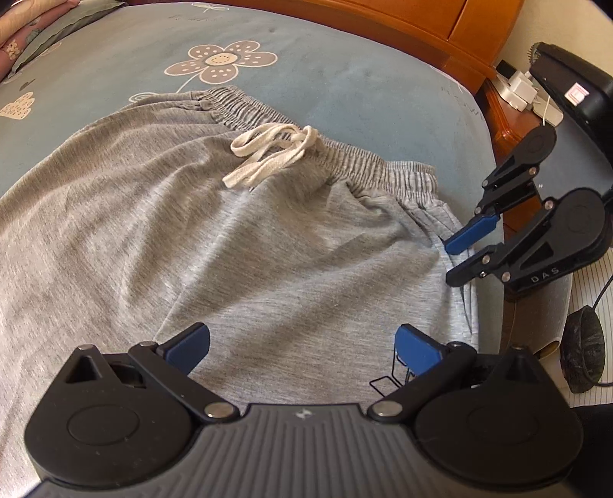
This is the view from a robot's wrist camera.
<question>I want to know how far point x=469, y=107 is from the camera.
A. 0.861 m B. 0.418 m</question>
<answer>B</answer>
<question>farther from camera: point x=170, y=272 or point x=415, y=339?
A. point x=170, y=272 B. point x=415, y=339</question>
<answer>A</answer>
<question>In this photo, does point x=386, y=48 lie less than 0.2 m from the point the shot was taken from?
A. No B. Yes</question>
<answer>A</answer>
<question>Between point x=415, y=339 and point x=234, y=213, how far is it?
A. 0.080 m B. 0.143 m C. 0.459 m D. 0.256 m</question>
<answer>B</answer>
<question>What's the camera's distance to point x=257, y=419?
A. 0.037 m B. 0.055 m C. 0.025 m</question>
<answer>B</answer>
